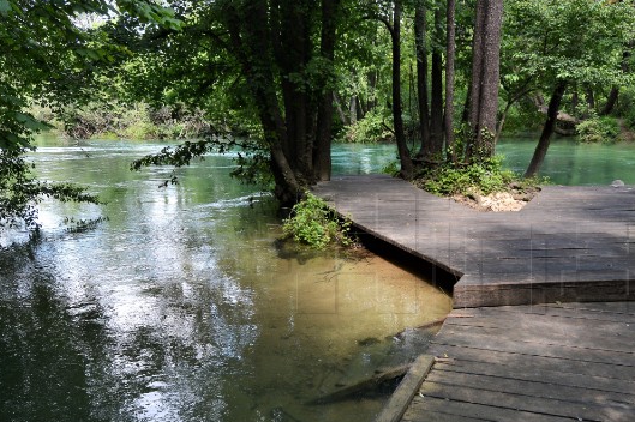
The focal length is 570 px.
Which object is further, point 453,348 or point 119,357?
point 119,357

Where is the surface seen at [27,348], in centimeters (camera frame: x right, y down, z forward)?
(-314, 151, 639)

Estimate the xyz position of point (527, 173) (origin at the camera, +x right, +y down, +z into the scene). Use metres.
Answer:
(5.68, -1.02, 14.94)

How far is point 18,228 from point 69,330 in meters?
6.80

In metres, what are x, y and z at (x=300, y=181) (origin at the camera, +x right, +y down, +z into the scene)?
(-0.35, -0.64, 12.75)

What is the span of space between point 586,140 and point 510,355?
35.3 m

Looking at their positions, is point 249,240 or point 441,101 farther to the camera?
point 441,101

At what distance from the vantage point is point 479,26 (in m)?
11.2

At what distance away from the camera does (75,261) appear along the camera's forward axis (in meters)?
9.94

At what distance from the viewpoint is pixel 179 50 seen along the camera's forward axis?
12130 millimetres

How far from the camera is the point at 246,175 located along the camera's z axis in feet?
47.9

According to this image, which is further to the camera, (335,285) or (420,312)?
(335,285)

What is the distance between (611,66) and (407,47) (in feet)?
21.8

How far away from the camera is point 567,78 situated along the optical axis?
11735mm

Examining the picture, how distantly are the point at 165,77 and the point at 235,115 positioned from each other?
2757mm

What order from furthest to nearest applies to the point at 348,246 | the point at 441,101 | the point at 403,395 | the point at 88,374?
the point at 441,101
the point at 348,246
the point at 88,374
the point at 403,395

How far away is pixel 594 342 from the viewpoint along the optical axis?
4.13 metres

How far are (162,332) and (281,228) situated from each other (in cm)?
557

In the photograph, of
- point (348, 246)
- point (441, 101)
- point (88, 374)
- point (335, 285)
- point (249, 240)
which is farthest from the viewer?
point (441, 101)

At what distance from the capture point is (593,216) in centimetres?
858

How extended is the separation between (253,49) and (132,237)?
4.46 m

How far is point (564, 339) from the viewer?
421 cm

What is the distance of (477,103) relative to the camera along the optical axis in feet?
37.2
